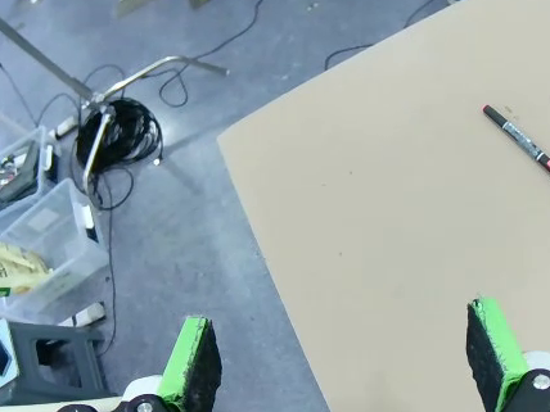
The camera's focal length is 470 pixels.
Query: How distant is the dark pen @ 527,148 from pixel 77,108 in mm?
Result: approx 2110 mm
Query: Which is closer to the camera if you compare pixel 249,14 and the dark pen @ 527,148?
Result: The dark pen @ 527,148 sits closer.
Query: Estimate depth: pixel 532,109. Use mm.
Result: Its depth is about 451 mm.
